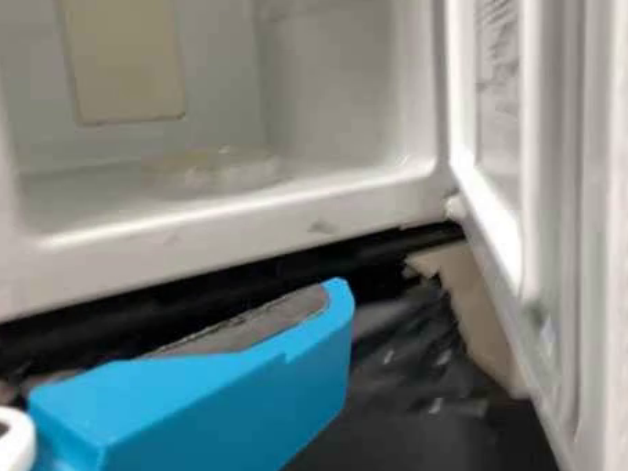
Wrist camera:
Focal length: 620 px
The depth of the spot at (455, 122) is 402mm.
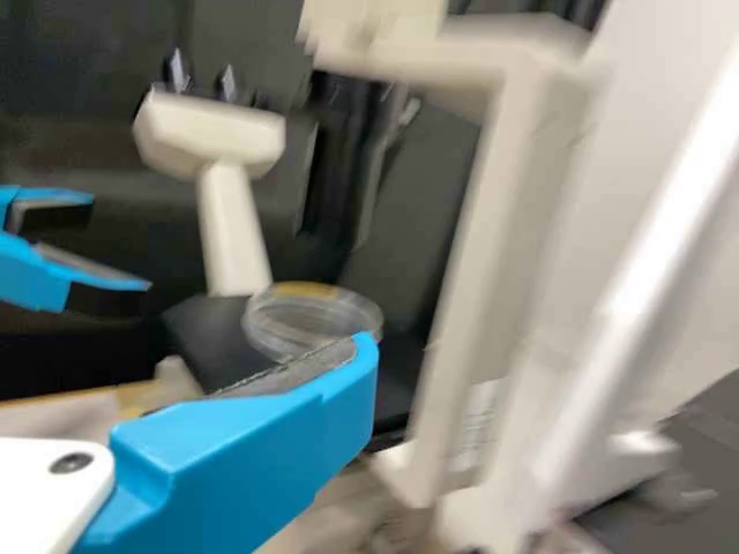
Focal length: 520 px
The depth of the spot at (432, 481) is 237mm.
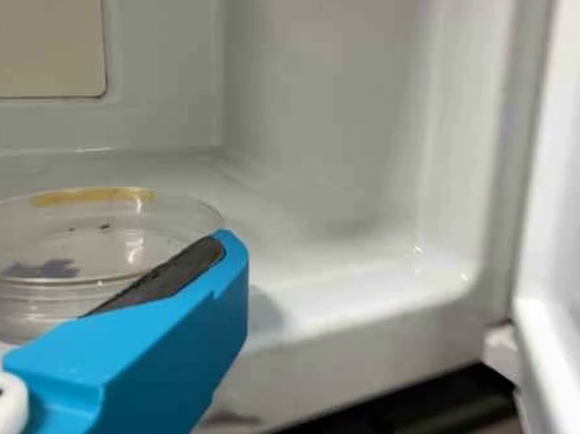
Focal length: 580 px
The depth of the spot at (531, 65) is 200mm.
